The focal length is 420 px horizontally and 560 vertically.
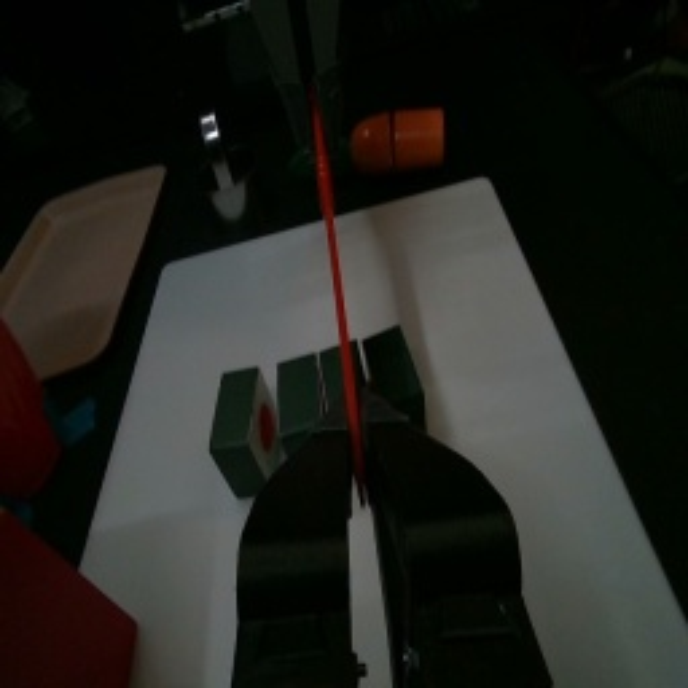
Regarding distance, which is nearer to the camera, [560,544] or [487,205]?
[560,544]

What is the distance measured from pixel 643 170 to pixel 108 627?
14.47 inches

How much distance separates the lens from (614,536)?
16.4cm

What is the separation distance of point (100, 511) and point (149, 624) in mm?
65

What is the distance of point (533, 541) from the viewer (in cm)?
16.9

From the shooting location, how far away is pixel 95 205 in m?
0.426

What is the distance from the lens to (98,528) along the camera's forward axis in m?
0.218

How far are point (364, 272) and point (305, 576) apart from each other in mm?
224

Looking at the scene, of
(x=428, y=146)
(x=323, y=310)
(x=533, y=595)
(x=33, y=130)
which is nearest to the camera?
(x=533, y=595)

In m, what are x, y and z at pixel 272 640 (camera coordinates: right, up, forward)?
(-0.012, -0.036, 0.068)

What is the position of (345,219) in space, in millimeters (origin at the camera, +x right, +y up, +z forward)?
(1, 76, 322)

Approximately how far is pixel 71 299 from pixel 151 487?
190 millimetres

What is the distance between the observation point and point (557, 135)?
32.6 centimetres

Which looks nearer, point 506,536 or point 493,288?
point 506,536

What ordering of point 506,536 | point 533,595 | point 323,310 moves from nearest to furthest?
point 506,536
point 533,595
point 323,310

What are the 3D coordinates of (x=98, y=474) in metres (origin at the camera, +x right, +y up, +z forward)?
(-0.142, -0.054, 0.238)

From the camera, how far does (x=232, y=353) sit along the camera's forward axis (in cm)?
26.8

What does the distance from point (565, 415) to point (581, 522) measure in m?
0.041

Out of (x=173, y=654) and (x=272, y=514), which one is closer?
(x=272, y=514)

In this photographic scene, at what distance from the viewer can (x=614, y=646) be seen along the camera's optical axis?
0.145 metres

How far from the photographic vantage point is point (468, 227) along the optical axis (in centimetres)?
28.5

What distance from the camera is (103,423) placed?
0.259 meters

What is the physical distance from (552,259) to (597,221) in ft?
0.134
